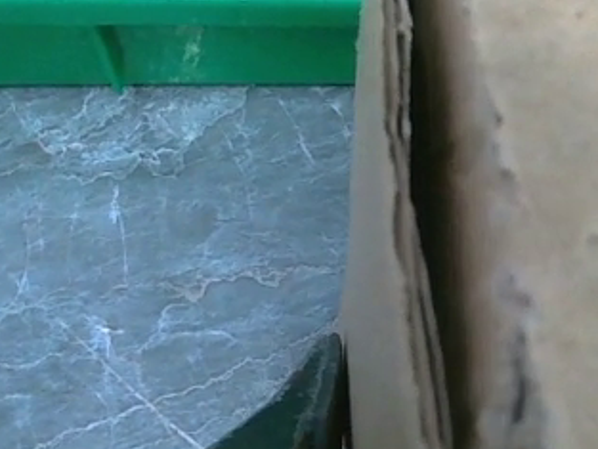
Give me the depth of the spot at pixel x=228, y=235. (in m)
0.237m from the camera.
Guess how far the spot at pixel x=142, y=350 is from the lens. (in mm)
About 224mm.
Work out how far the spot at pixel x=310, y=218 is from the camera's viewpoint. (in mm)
Close to 239mm.
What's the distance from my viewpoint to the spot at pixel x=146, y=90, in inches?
That's 10.1in.
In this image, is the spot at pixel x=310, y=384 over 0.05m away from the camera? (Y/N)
Y
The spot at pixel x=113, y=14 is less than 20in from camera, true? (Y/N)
Y
